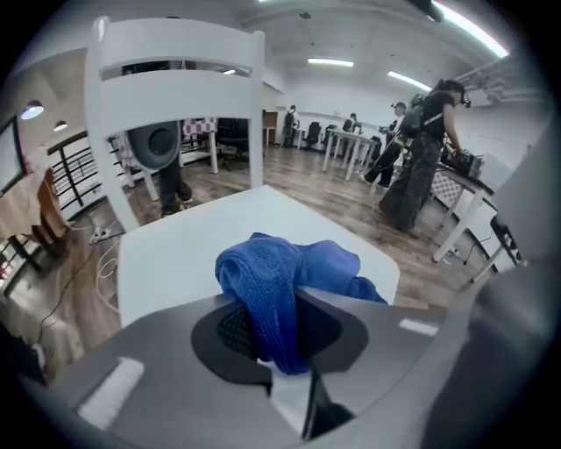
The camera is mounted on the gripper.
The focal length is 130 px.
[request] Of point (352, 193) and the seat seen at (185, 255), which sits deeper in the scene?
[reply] point (352, 193)
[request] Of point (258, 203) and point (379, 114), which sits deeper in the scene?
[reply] point (379, 114)
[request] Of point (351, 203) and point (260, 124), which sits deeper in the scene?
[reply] point (351, 203)
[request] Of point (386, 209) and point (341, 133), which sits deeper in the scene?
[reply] point (341, 133)
